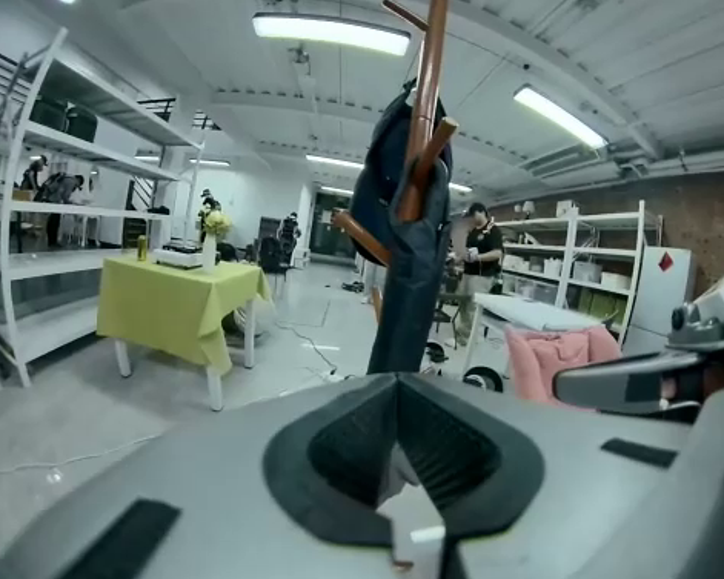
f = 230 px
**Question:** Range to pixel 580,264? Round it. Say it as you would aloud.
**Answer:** two hundred twenty-two centimetres

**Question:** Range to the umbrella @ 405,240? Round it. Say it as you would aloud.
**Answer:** twenty-four centimetres

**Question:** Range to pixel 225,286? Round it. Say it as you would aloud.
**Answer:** one hundred eleven centimetres

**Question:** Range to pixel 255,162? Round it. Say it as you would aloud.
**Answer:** four hundred thirty-three centimetres

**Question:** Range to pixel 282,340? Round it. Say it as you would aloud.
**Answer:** two hundred fifteen centimetres

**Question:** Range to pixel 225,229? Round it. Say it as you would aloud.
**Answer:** one hundred twelve centimetres

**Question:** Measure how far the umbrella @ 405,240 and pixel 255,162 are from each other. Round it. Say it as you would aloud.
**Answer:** five hundred thirty-eight centimetres

